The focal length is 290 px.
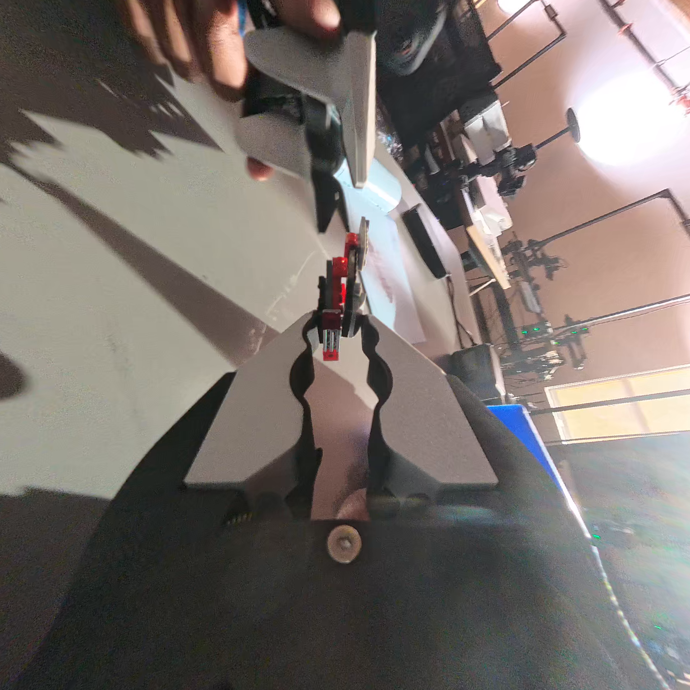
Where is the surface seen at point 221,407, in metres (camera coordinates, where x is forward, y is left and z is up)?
(0.082, 0.035, -0.018)

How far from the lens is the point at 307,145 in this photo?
0.599ft

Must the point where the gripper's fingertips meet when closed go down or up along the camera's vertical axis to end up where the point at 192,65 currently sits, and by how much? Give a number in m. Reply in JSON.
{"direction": "up", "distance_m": 0.142}

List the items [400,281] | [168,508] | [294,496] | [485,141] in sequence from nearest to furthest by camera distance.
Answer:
[168,508] → [294,496] → [400,281] → [485,141]

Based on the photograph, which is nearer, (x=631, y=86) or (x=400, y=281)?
(x=400, y=281)

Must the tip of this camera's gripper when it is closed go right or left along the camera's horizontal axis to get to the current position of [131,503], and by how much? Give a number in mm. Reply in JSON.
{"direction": "left", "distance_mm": 42}

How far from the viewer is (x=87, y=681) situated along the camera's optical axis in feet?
0.120

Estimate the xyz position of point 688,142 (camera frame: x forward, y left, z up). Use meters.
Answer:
(2.997, -3.559, 2.101)

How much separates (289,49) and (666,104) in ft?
17.347

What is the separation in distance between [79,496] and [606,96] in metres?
5.619

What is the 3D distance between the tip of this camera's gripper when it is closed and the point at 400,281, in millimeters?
254

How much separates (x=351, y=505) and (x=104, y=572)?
0.164 m

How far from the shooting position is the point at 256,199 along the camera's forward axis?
0.209 m

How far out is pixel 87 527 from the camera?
0.318ft

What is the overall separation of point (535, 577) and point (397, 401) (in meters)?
0.046

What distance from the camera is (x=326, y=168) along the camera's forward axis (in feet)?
0.606

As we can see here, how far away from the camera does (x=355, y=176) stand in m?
0.139

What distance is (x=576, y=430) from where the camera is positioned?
10.074ft

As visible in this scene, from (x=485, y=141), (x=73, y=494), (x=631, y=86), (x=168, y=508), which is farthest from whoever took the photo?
(x=631, y=86)

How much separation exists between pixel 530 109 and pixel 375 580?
18.806 feet

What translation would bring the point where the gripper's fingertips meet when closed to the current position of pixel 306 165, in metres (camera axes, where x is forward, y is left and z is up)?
(0.030, 0.023, 0.099)

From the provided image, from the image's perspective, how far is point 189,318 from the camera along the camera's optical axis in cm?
14.5

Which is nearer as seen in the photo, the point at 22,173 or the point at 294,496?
the point at 22,173

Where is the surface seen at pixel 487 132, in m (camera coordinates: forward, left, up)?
(1.077, -0.529, 0.792)

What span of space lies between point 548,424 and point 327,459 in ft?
12.371

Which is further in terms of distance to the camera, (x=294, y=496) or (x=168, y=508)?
(x=294, y=496)

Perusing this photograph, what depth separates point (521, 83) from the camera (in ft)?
13.501
